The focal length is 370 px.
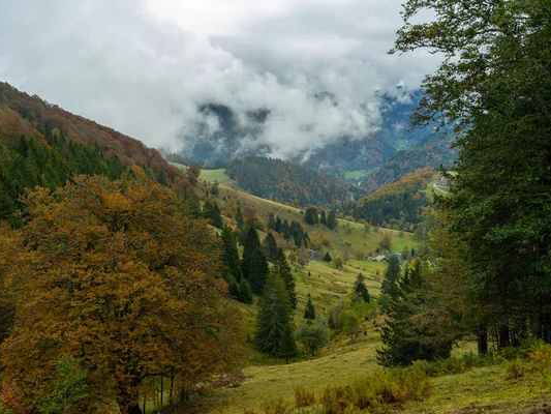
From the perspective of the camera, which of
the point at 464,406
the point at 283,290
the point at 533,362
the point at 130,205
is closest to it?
the point at 464,406

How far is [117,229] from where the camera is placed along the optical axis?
24.1m

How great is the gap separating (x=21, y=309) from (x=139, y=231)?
7746 mm

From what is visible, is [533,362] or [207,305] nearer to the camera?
[533,362]

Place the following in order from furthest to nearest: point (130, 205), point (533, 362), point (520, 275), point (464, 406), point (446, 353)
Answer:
point (446, 353) > point (130, 205) > point (520, 275) > point (533, 362) > point (464, 406)

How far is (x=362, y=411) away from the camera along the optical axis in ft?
40.5

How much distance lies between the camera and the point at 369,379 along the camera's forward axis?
15278 millimetres

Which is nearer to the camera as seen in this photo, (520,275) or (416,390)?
(416,390)

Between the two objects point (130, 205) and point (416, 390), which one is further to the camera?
point (130, 205)

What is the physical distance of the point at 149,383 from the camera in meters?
22.1

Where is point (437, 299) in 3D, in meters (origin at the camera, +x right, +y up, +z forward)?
(12.22, -6.97, 27.86)

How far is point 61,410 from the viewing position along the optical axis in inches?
702

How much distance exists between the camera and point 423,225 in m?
35.8

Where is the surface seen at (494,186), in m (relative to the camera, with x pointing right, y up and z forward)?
(9.71, 0.89, 16.42)

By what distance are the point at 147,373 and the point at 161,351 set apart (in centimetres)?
470

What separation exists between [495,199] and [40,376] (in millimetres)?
23050

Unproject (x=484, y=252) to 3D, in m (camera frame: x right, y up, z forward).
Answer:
(9.84, -2.12, 17.45)

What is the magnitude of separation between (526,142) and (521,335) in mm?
13438

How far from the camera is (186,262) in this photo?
2482 centimetres

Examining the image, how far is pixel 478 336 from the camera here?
28129mm

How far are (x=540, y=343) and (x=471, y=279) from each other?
13.2 feet

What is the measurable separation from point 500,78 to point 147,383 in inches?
931

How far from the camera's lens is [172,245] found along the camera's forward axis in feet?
80.1
